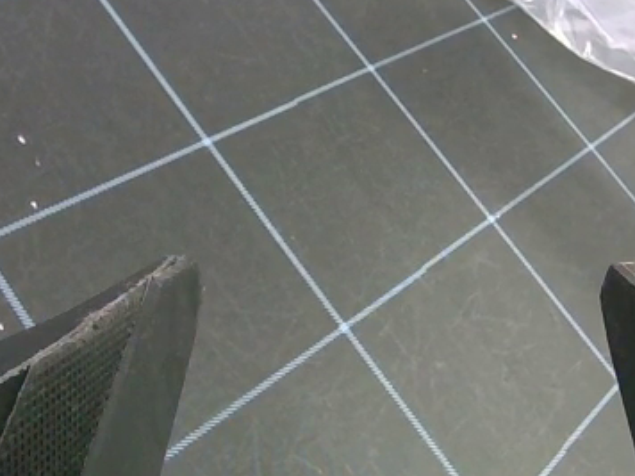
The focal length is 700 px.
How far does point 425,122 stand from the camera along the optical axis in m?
0.385

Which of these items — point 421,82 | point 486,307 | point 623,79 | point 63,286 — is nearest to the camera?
point 63,286

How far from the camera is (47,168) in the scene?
30.7 centimetres

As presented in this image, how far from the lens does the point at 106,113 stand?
0.327m

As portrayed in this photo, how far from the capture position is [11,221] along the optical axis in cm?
29.4

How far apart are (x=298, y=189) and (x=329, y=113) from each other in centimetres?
5.2

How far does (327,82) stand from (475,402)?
7.14 inches

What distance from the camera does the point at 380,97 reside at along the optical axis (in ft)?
1.258

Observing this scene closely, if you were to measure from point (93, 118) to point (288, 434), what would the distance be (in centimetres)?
16.2

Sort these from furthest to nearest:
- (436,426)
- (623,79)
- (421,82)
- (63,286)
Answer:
1. (623,79)
2. (421,82)
3. (436,426)
4. (63,286)

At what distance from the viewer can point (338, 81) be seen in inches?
14.88

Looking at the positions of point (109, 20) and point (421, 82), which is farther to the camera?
point (421, 82)

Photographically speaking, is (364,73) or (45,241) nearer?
(45,241)

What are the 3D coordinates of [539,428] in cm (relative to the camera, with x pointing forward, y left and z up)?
(32.5, -10.5, -9.0)

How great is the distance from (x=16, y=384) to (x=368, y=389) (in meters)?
0.232

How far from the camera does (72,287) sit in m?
0.290

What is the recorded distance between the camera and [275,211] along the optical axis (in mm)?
332

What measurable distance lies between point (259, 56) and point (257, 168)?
0.069m

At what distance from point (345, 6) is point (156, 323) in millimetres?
315

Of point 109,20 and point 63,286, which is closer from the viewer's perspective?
point 63,286

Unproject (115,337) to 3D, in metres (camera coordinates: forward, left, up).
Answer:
(0.114, 0.031, -0.015)

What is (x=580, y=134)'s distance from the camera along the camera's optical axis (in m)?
0.423

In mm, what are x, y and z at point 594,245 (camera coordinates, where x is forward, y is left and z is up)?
(386, -159, -5)
